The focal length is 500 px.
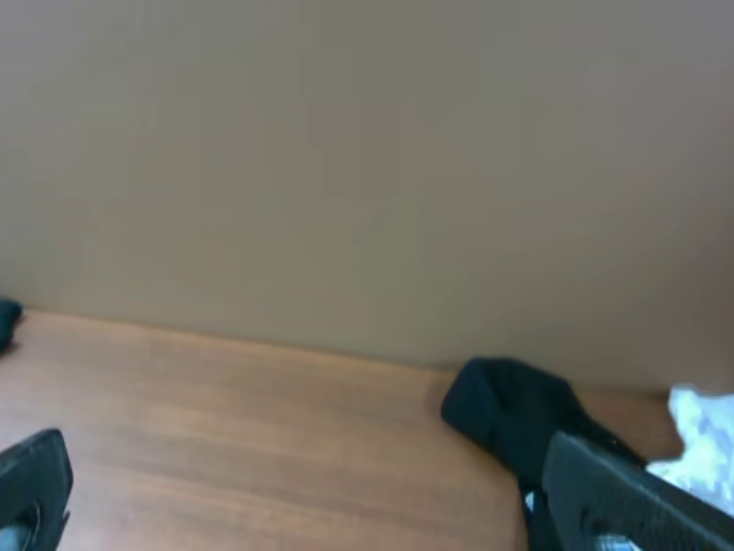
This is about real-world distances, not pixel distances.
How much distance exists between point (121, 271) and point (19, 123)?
0.216 m

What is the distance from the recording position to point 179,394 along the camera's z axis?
0.587 m

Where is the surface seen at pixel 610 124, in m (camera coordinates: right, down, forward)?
(0.230, -0.143, 0.493)

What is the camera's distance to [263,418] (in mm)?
568

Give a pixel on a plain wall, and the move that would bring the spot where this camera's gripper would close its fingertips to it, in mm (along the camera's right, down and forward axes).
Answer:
(323, 153), offset (-38, -166, 438)

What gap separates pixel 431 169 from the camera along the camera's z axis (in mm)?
531

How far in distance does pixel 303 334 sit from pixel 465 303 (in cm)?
21.7

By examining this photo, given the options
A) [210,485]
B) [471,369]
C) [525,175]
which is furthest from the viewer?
[471,369]

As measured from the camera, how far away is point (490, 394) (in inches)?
22.27

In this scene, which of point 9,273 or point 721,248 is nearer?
point 721,248

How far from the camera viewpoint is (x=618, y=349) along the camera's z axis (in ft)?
2.084

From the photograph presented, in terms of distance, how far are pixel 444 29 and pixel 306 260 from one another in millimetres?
293

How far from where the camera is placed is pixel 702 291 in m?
0.582

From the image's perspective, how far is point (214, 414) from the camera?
0.567m

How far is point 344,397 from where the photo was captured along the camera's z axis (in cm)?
61.1

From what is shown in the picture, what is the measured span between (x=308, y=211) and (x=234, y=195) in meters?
0.089

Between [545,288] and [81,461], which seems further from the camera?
[545,288]

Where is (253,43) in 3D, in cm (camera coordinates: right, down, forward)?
(-11.2, -22.8, 47.7)
